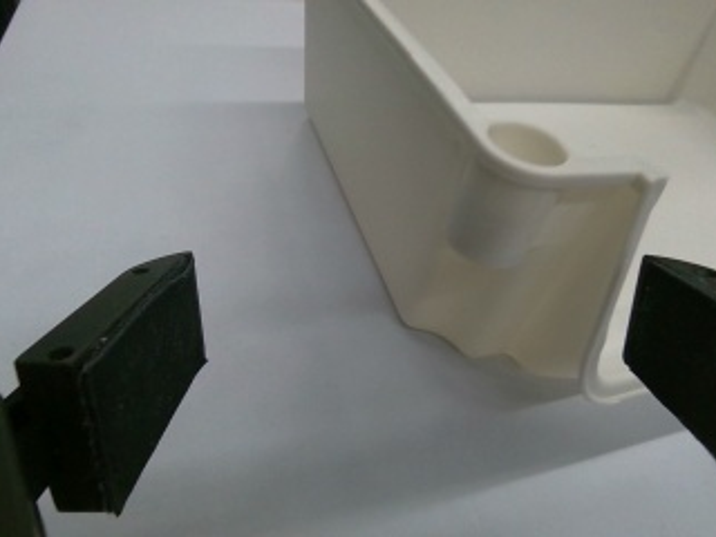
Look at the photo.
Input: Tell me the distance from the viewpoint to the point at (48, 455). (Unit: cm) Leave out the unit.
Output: 6.6
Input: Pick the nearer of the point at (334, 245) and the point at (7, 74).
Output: point at (334, 245)
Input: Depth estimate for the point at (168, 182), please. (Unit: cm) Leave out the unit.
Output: 21.2
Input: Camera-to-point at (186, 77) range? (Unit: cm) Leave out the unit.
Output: 27.7
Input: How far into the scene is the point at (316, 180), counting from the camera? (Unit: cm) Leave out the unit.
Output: 22.4
